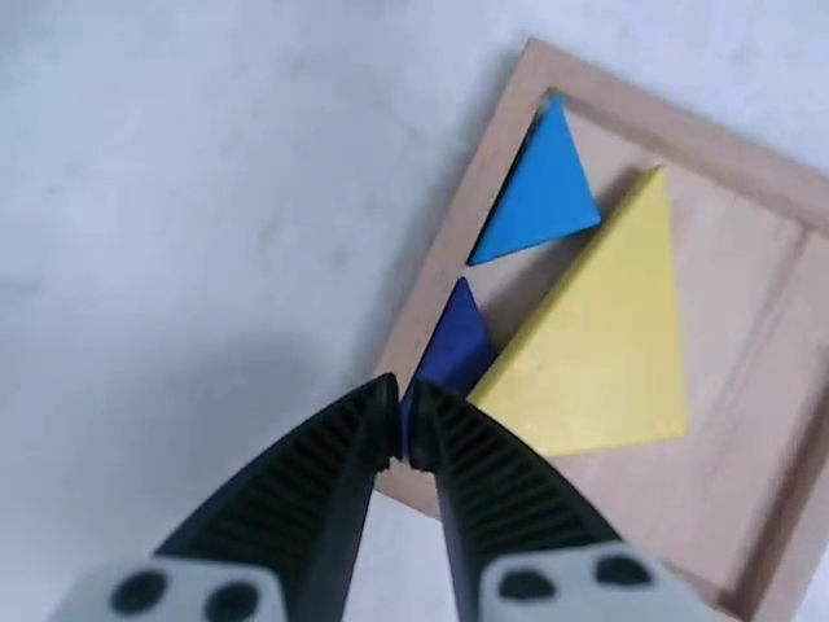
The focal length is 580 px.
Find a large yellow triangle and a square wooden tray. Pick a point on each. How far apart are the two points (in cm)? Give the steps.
Large yellow triangle: at (597, 338), depth: about 15.0 cm
Square wooden tray: at (726, 517), depth: about 16.1 cm
Gap across the image: about 6.3 cm
Depth gap = 16.1 - 15.0 = 1.1 cm
Straight-line distance = sqrt(gap across the image^2 + depth gap^2) = sqrt(6.3^2 + 1.1^2) = 6.4 cm
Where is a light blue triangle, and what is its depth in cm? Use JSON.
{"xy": [545, 189], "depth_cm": 15.3}
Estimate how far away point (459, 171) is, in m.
0.161
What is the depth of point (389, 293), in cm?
15.9
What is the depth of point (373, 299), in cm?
15.9
